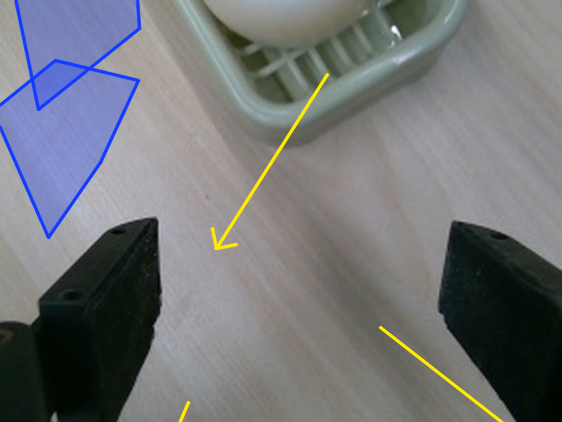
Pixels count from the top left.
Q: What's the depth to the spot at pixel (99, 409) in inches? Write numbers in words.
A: three inches
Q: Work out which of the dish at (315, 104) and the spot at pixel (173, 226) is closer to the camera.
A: the dish at (315, 104)
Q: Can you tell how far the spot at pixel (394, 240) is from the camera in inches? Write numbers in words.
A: seven inches
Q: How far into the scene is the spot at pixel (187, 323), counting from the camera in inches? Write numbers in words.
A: seven inches
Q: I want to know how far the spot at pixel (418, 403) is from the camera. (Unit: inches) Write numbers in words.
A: seven inches
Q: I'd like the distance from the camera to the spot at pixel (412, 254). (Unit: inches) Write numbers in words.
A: seven inches
